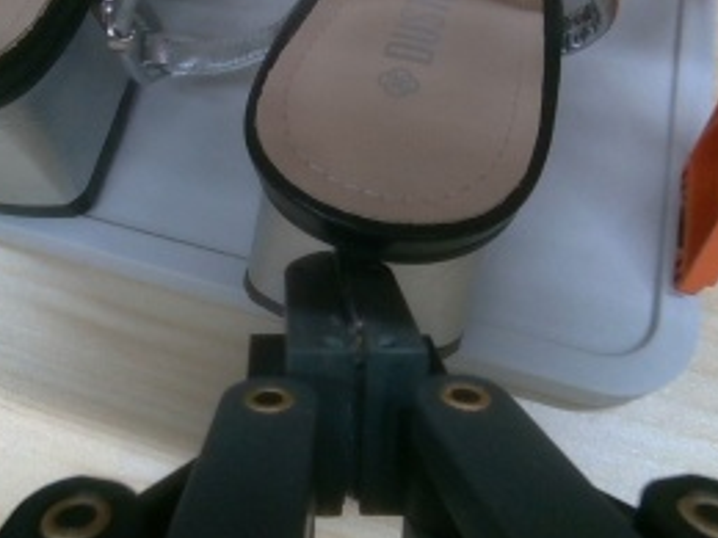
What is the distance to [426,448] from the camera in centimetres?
6.8

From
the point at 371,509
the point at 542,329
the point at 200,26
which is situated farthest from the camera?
the point at 200,26

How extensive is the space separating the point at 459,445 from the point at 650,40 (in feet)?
0.55

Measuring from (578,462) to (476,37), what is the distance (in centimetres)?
10.2

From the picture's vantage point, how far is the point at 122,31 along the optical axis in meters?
0.14

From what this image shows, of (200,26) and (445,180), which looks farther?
(200,26)

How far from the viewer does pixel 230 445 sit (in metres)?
0.06

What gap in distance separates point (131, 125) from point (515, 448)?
0.464 feet

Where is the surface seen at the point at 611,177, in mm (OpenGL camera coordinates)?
(65, 24, -167)

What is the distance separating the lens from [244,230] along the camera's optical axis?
6.01 inches

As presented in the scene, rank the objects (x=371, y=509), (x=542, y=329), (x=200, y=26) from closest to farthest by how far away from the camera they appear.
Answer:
(x=371, y=509)
(x=542, y=329)
(x=200, y=26)

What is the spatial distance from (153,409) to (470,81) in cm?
10.7

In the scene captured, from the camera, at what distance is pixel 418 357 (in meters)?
0.08

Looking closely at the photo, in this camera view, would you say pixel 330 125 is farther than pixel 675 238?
No

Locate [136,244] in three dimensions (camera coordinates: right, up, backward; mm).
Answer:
(-58, 7, -152)

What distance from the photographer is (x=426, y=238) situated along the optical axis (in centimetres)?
8.5

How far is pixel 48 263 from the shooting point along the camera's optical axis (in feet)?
0.52

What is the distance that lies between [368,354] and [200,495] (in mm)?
28

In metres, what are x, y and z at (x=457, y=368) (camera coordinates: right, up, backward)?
(0.023, -0.024, -0.151)

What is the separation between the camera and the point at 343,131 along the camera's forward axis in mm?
90

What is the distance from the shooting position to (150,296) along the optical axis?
0.16 meters
